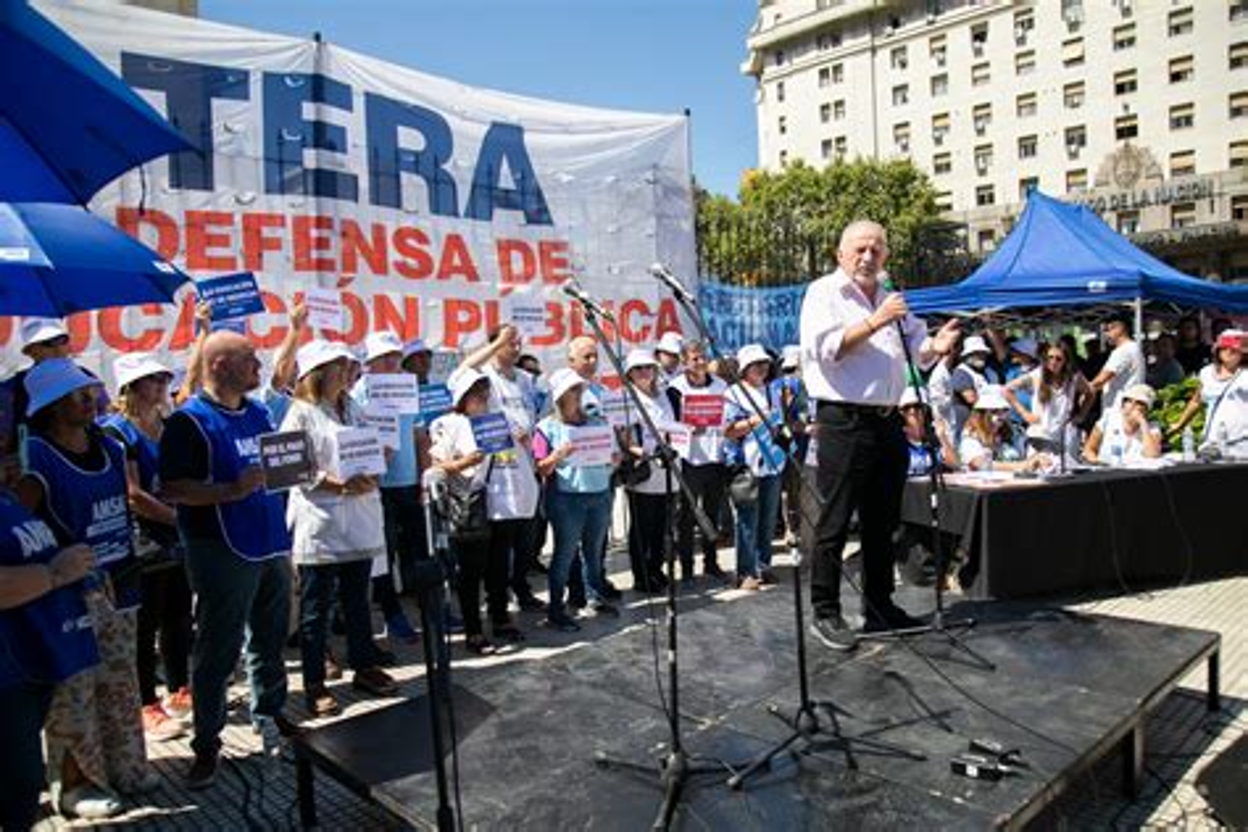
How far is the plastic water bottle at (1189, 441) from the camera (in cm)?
715.6
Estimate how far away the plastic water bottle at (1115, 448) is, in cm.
756.1
